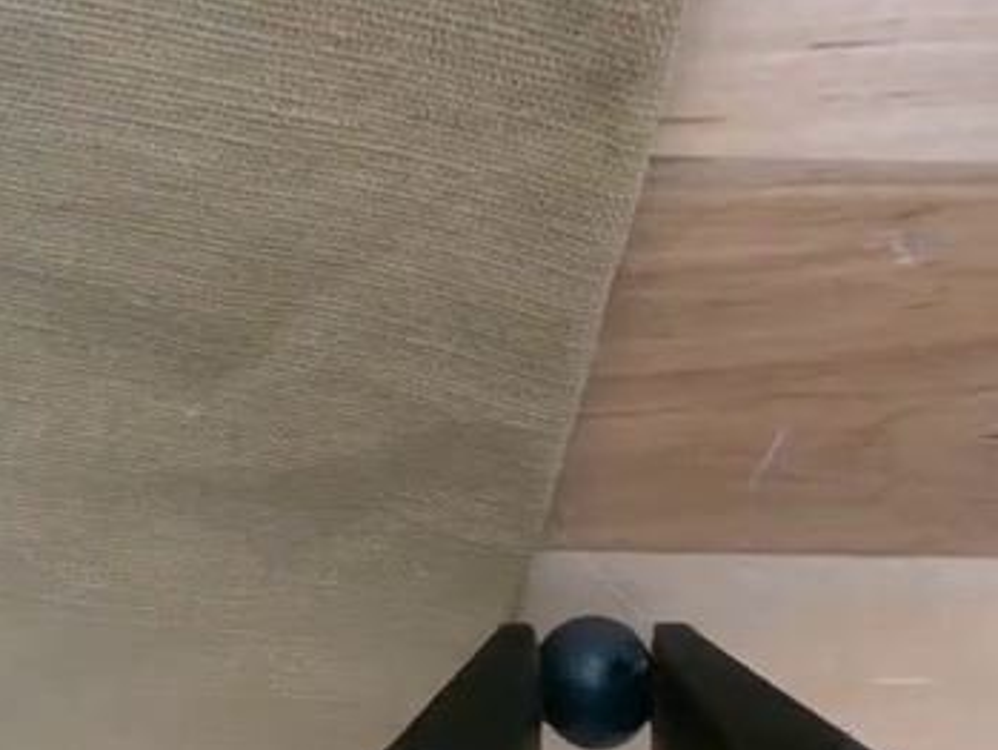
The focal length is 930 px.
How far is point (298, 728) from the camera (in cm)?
12.2
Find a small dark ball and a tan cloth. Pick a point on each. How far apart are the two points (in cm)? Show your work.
Small dark ball: pixel (596, 659), depth ≈ 10.2 cm
Tan cloth: pixel (101, 276), depth ≈ 8.9 cm
Offset across the image ≈ 6.3 cm
Depth offset = 10.2 - 8.9 = 1.3 cm
Total distance = √(offset across the image² + depth offset²) = √(6.3² + 1.3²) = 6.4 cm
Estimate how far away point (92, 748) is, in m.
0.122
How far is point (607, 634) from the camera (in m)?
0.105
